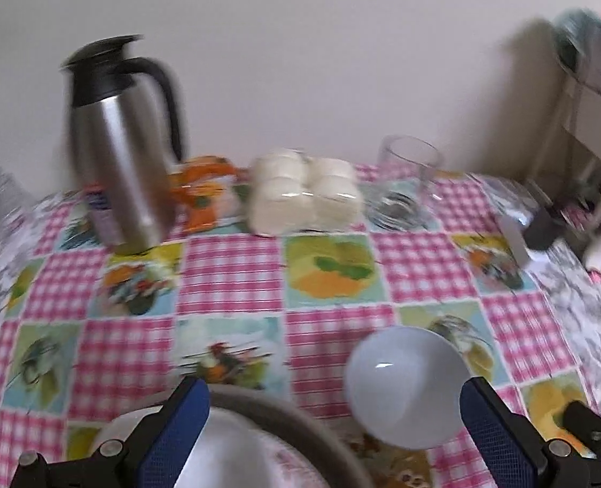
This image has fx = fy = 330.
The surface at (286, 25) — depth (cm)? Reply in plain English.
The estimated depth of the surface at (286, 25) from the camera is 42.1 centimetres.

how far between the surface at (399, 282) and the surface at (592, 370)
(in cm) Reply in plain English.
Taking depth into account, the surface at (399, 282) and the surface at (592, 370) are 31.0 centimetres apart.

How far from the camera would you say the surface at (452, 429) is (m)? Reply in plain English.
The distance between the lens and the surface at (452, 429) is 0.213 metres.

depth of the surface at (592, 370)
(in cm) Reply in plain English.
From the lens, the surface at (592, 370) is about 28.5 centimetres away.

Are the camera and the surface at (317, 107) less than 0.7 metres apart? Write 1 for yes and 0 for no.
1

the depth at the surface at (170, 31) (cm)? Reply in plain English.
From where the picture was taken, the surface at (170, 31) is about 39.7 centimetres away.

